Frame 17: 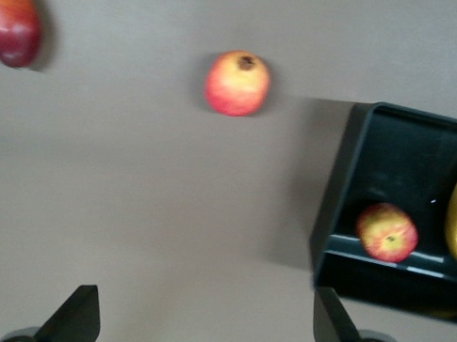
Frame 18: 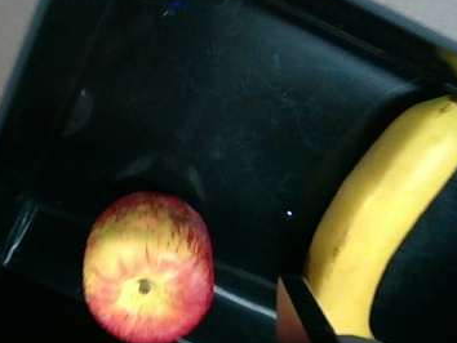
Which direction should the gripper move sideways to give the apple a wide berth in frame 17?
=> Left
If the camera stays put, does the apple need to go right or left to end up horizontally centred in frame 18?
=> Right
